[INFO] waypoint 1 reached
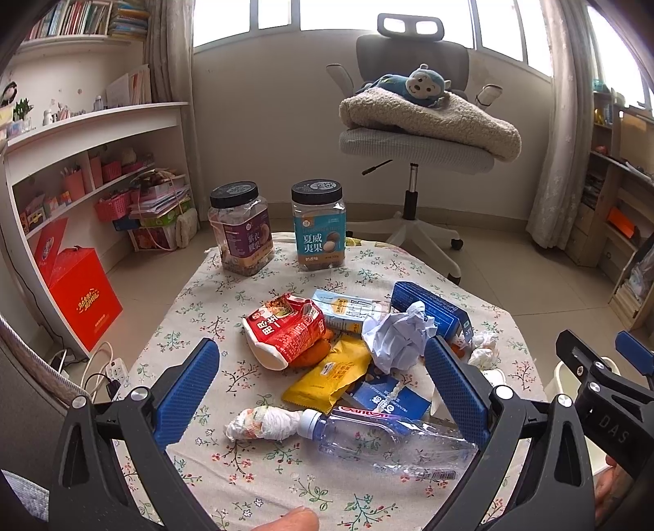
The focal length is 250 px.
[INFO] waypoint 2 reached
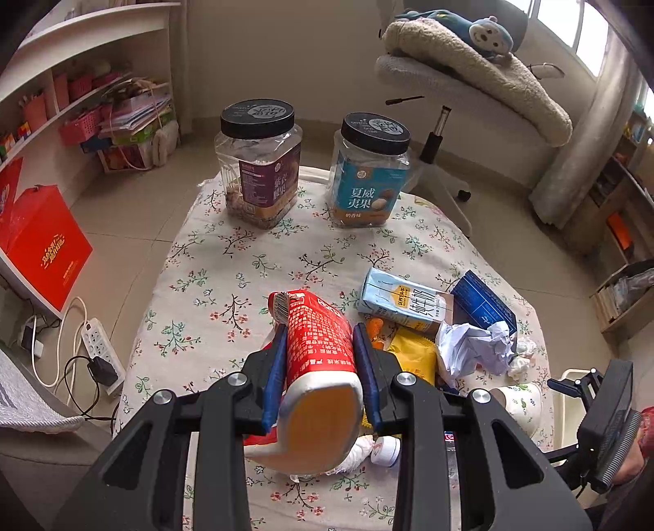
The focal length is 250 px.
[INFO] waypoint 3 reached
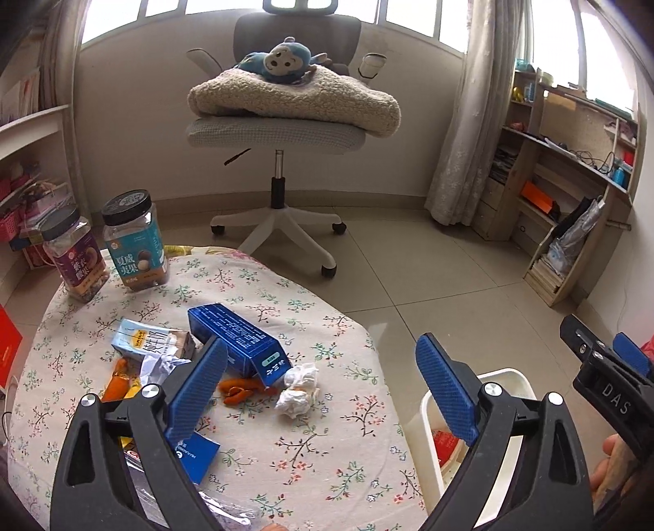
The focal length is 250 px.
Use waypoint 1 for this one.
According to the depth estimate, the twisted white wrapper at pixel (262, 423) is 22 cm from the camera.
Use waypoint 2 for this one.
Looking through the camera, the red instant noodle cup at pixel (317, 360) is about 9 cm away.
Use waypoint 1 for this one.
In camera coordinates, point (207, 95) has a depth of 101 cm.
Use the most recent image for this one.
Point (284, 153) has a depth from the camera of 114 cm.
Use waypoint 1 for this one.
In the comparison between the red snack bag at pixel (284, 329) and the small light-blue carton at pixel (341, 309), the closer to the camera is the red snack bag.
